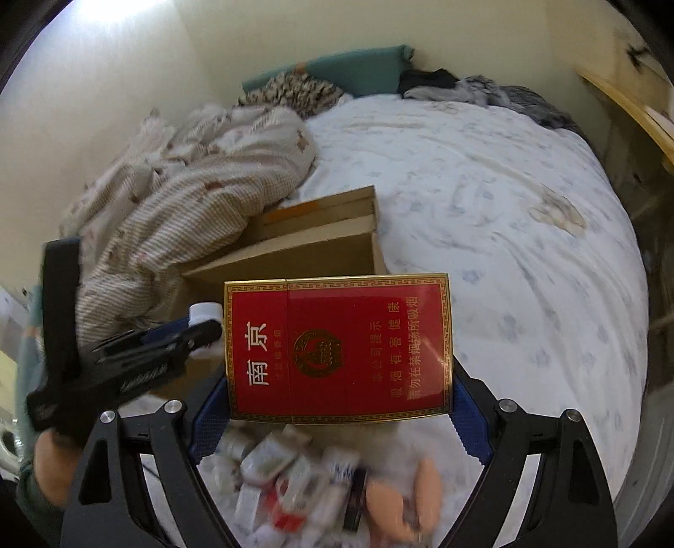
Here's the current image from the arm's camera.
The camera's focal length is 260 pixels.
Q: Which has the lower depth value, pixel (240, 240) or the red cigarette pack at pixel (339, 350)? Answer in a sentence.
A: In the depth comparison of pixel (240, 240) and the red cigarette pack at pixel (339, 350), the closer one is the red cigarette pack at pixel (339, 350).
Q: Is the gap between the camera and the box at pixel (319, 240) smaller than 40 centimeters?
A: Yes.
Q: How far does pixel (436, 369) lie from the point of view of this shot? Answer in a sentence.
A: The camera sees pixel (436, 369) at a depth of 8.6 centimeters.
